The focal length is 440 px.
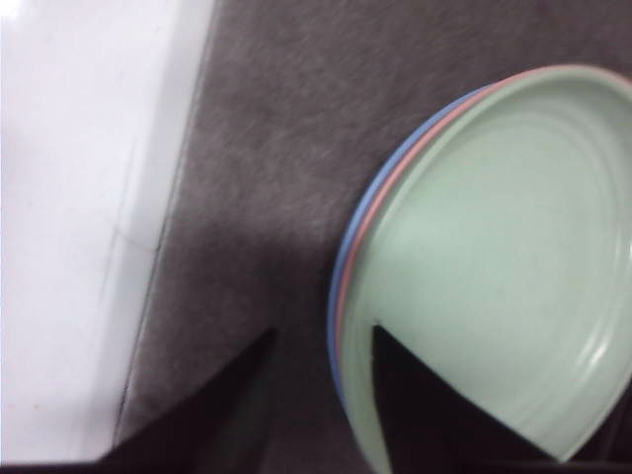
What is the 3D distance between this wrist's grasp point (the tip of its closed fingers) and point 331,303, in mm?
66

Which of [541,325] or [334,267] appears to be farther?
[541,325]

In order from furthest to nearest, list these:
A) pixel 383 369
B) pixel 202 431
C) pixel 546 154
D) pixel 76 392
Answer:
pixel 546 154, pixel 76 392, pixel 383 369, pixel 202 431

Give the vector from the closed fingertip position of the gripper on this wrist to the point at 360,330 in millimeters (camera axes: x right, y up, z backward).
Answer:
(15, -12, -74)

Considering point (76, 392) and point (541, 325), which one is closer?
point (76, 392)

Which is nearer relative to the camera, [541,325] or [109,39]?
[109,39]

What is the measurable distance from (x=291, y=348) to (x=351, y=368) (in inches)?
1.28

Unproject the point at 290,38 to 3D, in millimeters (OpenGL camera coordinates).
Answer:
(-13, 78, -175)

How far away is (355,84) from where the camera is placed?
0.189 meters

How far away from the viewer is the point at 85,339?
17.0 cm

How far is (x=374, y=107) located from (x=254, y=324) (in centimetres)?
10.9

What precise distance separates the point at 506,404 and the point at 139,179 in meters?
0.223

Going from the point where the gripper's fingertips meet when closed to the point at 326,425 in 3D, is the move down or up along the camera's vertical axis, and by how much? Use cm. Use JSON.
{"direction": "down", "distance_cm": 6.4}

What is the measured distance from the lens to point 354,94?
0.190 metres

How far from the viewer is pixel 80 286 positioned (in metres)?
0.165

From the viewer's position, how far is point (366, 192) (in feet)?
0.654

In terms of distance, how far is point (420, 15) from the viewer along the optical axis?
0.194 m

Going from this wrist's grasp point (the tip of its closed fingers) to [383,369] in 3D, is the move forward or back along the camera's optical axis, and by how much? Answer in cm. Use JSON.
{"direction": "back", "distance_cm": 2.1}

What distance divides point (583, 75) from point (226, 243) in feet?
0.575

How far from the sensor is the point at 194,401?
0.084 m

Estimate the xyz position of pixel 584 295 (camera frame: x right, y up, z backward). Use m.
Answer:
(0.147, -0.034, -0.253)

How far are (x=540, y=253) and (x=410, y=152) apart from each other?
10.3cm

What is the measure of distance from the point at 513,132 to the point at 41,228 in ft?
0.660

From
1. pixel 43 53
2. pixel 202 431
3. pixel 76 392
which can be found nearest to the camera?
pixel 202 431

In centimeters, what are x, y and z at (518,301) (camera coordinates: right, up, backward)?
(10.5, -3.5, -24.0)

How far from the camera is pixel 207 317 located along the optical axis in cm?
18.6

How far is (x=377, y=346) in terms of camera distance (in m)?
0.108
